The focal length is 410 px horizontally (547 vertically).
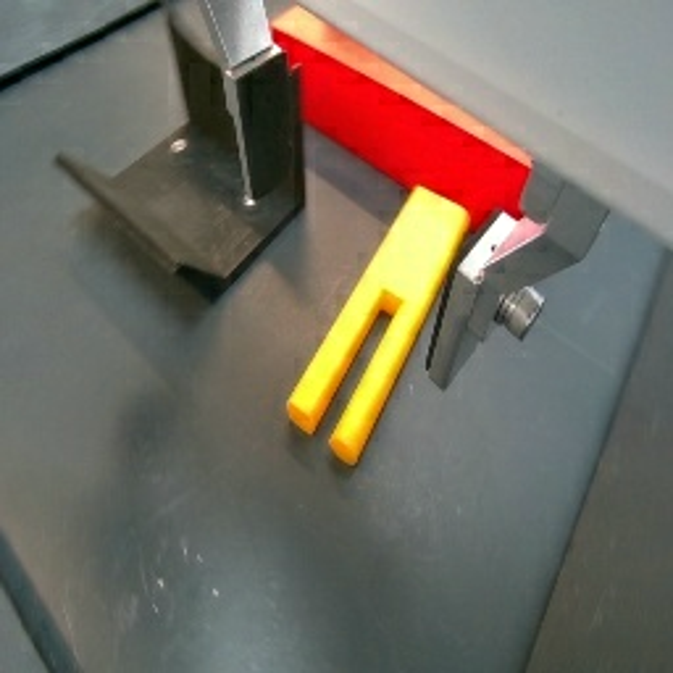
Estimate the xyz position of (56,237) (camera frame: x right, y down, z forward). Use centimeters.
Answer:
(-18.4, -5.0, 27.5)

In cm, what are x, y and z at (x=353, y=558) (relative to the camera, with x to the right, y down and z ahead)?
(1.1, 7.4, 18.1)

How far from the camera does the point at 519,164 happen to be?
9.13 inches

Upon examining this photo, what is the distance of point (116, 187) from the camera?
0.896 feet

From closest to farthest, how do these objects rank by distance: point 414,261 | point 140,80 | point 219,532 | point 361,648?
1. point 361,648
2. point 219,532
3. point 414,261
4. point 140,80

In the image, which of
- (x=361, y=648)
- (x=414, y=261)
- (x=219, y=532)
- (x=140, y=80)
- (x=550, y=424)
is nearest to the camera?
(x=361, y=648)

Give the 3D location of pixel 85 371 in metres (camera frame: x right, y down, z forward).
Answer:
(-0.135, 0.015, 0.226)

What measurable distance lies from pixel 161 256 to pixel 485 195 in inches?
7.62

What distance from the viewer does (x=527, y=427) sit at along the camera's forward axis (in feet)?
0.689

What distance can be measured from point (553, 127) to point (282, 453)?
0.167 m

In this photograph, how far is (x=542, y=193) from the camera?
9.0cm

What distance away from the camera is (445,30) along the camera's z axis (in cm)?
7.0

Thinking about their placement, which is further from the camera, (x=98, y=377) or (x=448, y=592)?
(x=98, y=377)

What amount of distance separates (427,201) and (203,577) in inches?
8.21

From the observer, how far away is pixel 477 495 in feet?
0.635

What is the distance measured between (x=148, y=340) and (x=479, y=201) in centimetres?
21.3

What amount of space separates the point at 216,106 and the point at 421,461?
0.228 meters

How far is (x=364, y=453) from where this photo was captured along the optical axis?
204mm

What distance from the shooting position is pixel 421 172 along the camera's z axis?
28.1 cm

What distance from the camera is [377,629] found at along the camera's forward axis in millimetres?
168

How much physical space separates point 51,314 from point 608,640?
0.299m

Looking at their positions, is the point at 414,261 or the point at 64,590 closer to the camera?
the point at 64,590

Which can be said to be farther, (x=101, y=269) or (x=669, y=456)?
(x=101, y=269)
